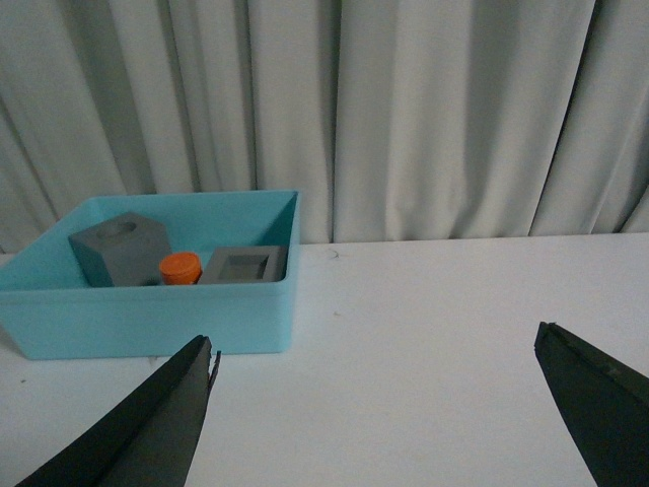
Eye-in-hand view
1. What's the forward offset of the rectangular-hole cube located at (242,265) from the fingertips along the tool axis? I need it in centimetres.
31.9 centimetres
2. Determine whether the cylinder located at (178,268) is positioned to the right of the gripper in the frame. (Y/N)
N
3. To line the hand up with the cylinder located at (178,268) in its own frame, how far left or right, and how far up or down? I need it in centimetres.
left by 17.3 centimetres; down by 17.6 centimetres
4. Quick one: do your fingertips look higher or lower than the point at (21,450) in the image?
higher
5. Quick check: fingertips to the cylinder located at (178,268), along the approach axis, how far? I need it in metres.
0.303 metres
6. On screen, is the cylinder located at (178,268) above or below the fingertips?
above
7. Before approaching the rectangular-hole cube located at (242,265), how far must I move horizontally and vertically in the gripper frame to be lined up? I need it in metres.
left by 0.104 metres; down by 0.182 metres
